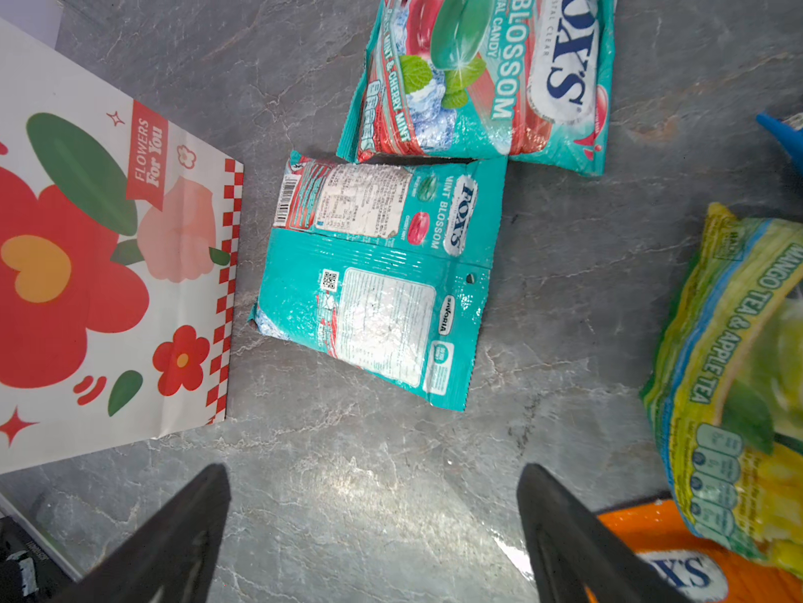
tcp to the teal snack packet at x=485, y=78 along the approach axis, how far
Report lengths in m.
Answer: approximately 0.145 meters
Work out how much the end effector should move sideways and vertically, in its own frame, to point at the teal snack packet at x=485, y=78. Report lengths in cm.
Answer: 6.3 centimeters right, 10.1 centimeters up
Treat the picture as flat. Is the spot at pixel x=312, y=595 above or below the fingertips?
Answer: below
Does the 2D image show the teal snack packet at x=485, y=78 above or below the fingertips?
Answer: above
